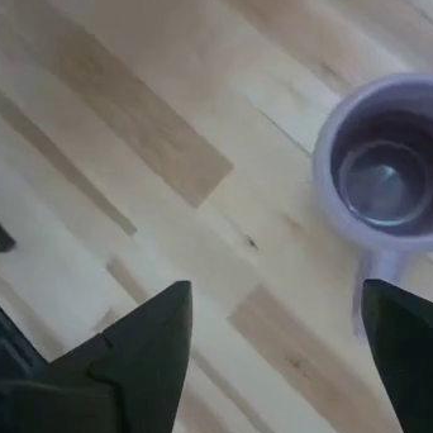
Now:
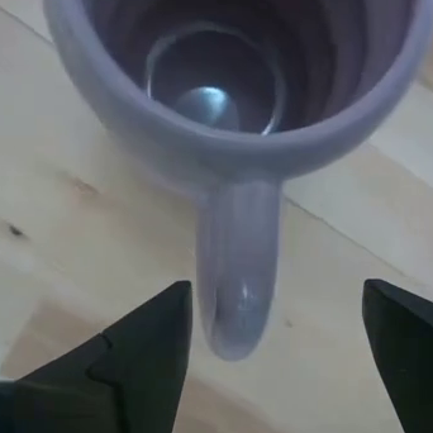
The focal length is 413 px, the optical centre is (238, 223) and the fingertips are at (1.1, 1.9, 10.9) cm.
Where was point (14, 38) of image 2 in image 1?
[273, 136]
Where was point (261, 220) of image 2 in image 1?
[389, 271]
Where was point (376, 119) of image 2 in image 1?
out of view
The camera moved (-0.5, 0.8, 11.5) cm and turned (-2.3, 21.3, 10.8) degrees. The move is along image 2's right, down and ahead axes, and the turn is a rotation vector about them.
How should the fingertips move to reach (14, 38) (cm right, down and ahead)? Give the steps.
In image 1: (273, 136)
Lens distortion: small
Corrected for the turn = (273, 136) rotated by (2.3, -21.3, -10.8) degrees = (96, 124)
Shift in y = 124 - 38 = 86 px
Pixels from centre = 124 - 223 = -99 px
Depth = (focal length · move down - pixels from centre · move ahead) / shift = (413 · 0.8 - (-99) · 11.5) / 86 = (330.4 - (-1138.5)) / 86 = 1468.9 / 86 = 17.1 cm
Right of the camera = (x - centre x) · depth / focal length = (14 - 238) · 17.1 / 413 = -9.3 cm
Down from the camera = (y - centre y) · depth / focal length = (38 - 223) · 17.1 / 413 = -7.7 cm
Offset = (right, down, depth) - fingertips = (-9.3, -7.7, 17.1) - (1.1, 1.9, 10.9) = (-10.4, -9.6, 6.2) cm
Between the fingers? no
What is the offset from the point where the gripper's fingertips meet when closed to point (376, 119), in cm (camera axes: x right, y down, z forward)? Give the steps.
In image 1: out of view, so can't triangulate
Depth ≈ 9.1 cm
Right of the camera = (x - centre x) · depth / focal length = (376 - 238) · 9.1 / 413 = 3.0 cm
Down from the camera = (y - centre y) · depth / focal length = (119 - 223) · 9.1 / 413 = -2.3 cm
Offset = (right, down, depth) - fingertips = (3.0, -2.3, 9.1) - (1.1, 1.9, 10.9) = (1.9, -4.2, -1.8) cm
Between the fingers? no
